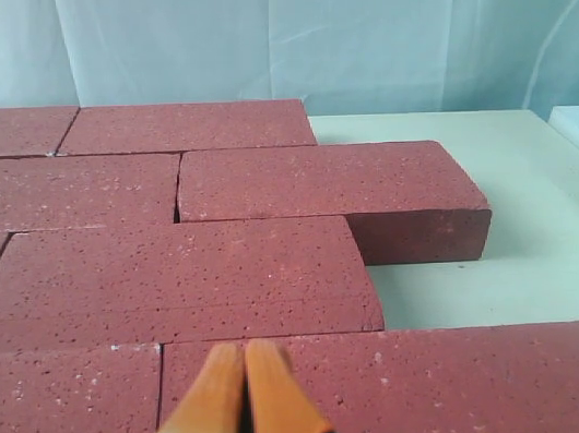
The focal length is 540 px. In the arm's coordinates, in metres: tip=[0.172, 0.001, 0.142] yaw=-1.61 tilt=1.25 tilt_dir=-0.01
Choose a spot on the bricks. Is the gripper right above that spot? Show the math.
Bricks: pixel (175, 277)
Spot straight below the gripper: below the picture
Offset right in the picture ≈ -0.051 m
Offset up in the picture ≈ 0.173 m
Picture right, in the arm's axes = (cos(yaw), sin(yaw)) = (cos(-1.61), sin(-1.61)) = (-0.039, -0.999)
Picture up, in the arm's axes = (-sin(yaw), cos(yaw)) = (0.999, -0.039)
Move = offset right * picture right + offset up * picture up = -0.051 * (-0.039, -0.999) + 0.173 * (0.999, -0.039) = (0.175, 0.044) m
Target = tip + move = (0.172, 0.001) + (0.175, 0.044) = (0.347, 0.045) m
Distance to move = sqrt(0.175^2 + 0.044^2) = 0.180 m
Lined up (within 0.02 m)? 0.180 >= 0.02, so no
